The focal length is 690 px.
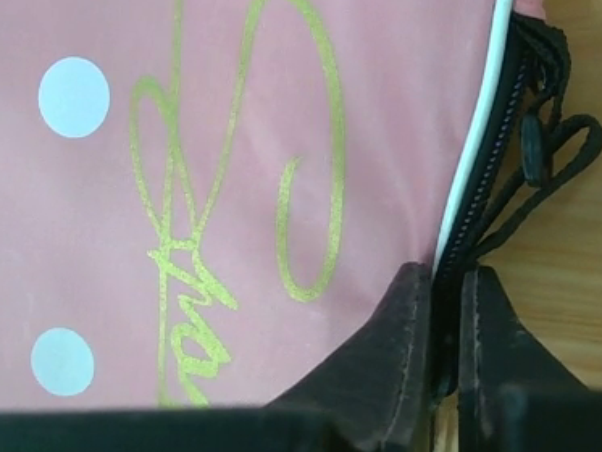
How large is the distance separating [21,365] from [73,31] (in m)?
0.099

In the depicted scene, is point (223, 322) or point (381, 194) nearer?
point (381, 194)

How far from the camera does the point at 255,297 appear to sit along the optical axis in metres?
0.181

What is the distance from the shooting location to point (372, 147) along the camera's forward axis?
15.7cm

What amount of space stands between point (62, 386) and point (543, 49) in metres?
0.166

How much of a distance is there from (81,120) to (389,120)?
3.58 inches

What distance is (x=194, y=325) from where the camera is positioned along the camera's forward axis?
0.192 m

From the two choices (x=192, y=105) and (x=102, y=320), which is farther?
(x=102, y=320)

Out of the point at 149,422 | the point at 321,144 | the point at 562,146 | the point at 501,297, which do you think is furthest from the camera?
the point at 321,144

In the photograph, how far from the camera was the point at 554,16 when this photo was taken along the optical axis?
5.49 inches

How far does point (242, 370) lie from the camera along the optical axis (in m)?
0.186

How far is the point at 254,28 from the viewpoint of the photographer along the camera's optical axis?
0.170 metres

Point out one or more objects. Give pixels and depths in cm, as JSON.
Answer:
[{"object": "black zip", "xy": [501, 154], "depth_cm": 13.1}]

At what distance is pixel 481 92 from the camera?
0.135 meters

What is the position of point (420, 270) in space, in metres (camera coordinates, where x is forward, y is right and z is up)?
(0.137, 0.024, -0.009)

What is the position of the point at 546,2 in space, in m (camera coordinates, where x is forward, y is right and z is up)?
(0.140, 0.052, 0.048)

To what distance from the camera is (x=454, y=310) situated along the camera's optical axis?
11.7 cm

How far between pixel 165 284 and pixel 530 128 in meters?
0.107
